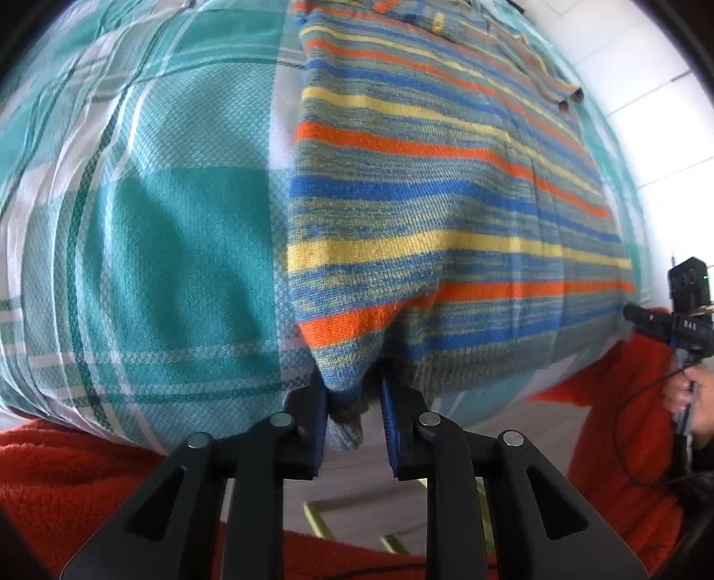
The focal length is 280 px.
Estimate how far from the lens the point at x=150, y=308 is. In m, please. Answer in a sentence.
The camera is separated from the point at x=150, y=308 by 0.074 m.

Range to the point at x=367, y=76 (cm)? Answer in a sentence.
The point at x=367, y=76 is at a depth of 10.8 cm.

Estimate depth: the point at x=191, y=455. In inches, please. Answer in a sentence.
From where the picture was taken, the point at x=191, y=455 is about 2.2 in away.

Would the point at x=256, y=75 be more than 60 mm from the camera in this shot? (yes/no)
Yes.

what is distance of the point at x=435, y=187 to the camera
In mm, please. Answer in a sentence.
The camera sees the point at x=435, y=187 at a depth of 109 mm.

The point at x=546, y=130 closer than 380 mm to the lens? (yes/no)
Yes.

